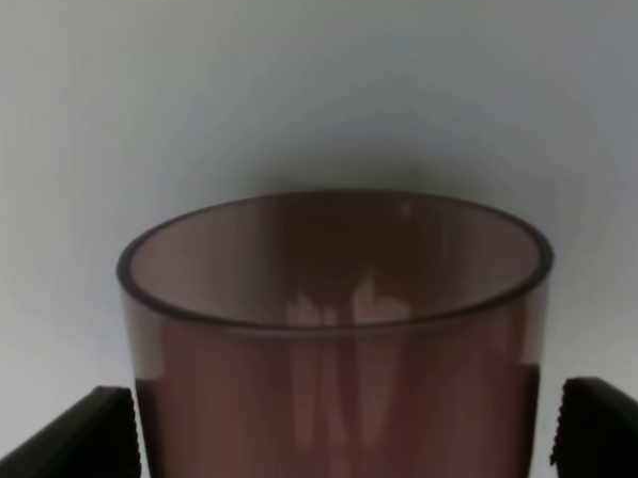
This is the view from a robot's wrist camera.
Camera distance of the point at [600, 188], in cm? I'd estimate 13.6 centimetres.
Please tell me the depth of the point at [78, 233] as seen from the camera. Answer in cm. Roughly 13.9 centimetres.
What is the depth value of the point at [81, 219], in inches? Roughly 5.4 inches.
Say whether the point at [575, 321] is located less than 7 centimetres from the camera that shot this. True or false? False.
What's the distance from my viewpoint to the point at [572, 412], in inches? Around 4.5 inches.
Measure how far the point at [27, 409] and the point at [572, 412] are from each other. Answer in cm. Around 11.6 centimetres.
